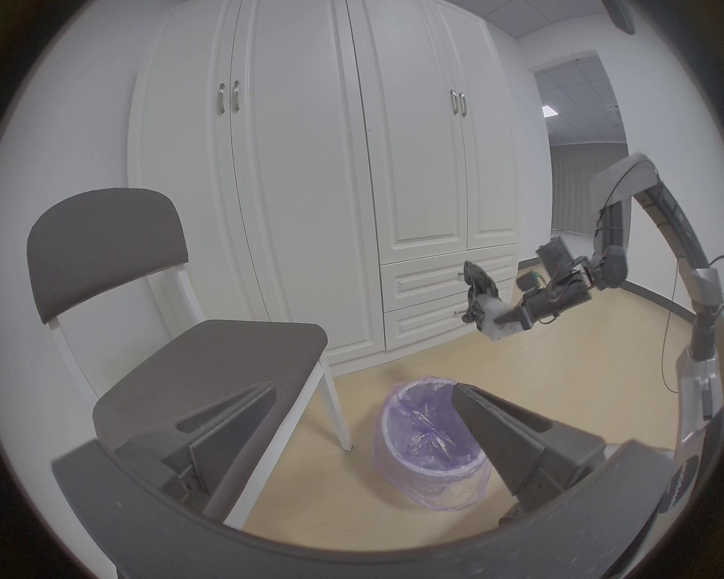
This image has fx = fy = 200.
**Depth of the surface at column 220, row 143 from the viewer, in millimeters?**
The camera is 397 mm from the surface at column 220, row 143.

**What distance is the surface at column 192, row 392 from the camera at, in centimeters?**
That's 19.7 cm.

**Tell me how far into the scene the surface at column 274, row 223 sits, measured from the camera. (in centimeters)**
I'd say 52.5 cm.

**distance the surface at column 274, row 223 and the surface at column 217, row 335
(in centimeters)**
34.4 cm or so.

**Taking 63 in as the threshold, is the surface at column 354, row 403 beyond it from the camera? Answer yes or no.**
no

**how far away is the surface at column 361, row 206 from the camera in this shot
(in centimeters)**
It's about 57.7 cm away.

